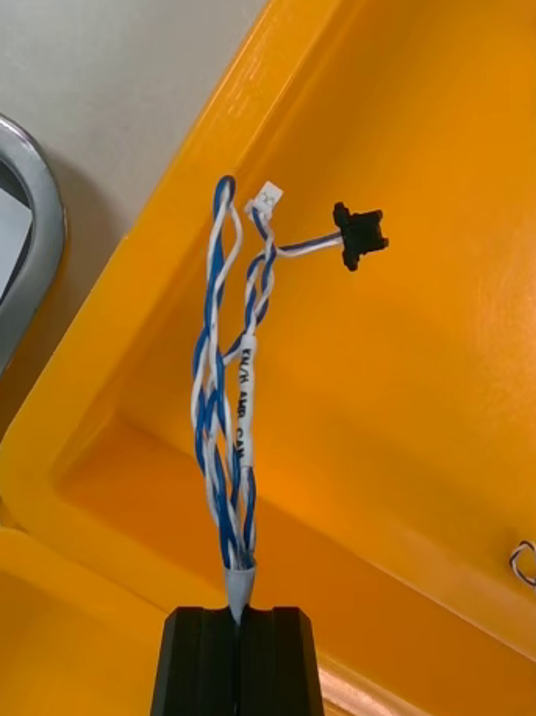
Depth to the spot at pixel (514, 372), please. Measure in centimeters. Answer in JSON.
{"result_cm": 24.2}
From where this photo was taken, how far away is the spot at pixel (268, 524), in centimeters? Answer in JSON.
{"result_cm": 24.4}
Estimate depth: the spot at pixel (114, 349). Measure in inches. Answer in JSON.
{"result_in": 6.8}
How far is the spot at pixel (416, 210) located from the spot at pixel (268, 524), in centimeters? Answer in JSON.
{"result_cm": 13.2}
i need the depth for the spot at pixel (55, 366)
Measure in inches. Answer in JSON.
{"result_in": 6.8}
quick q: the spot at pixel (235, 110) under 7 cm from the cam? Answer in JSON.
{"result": false}
